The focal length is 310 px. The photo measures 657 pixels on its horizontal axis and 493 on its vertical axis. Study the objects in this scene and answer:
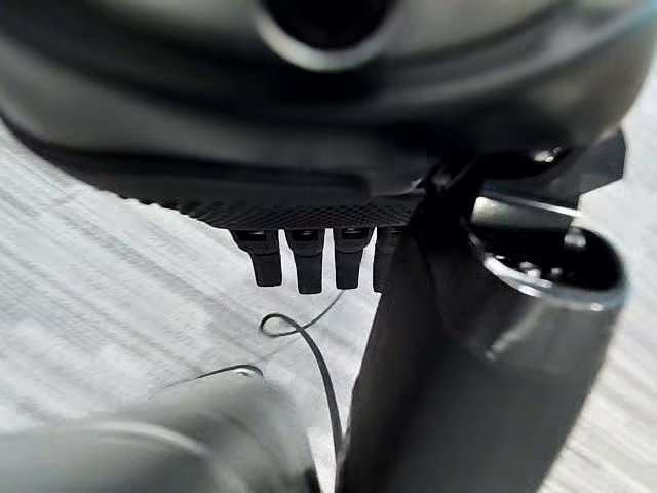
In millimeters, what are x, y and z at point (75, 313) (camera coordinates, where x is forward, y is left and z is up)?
(591, 510, -105)

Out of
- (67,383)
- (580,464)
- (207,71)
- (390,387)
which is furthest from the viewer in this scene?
(580,464)

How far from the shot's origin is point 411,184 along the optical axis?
0.195ft

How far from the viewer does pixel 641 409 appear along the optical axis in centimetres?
86.2

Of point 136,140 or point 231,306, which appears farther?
point 231,306

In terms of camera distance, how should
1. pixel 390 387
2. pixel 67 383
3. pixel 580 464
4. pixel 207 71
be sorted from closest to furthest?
1. pixel 207 71
2. pixel 390 387
3. pixel 67 383
4. pixel 580 464

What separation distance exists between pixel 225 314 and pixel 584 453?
3.104ft

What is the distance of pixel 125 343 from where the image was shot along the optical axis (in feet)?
1.965

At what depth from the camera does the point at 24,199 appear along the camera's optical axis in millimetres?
599

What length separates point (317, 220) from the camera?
3.00 inches

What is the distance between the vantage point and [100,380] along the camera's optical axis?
1.910 feet

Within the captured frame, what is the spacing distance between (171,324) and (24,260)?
29.8 centimetres

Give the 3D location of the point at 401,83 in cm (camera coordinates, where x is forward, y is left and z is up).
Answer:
(4.3, -0.8, 2.4)

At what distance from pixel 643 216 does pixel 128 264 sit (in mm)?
1420

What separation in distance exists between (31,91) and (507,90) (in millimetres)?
63

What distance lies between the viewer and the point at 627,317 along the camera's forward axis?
897 mm

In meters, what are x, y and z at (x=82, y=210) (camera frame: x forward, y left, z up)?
(0.617, 0.518, 0.096)

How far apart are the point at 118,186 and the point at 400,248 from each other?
0.053m

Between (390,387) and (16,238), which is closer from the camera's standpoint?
(390,387)

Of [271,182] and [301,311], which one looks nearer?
[271,182]

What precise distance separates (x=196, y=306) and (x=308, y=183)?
0.649 meters

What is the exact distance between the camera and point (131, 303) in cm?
61.0

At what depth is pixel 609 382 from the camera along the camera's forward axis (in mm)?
843
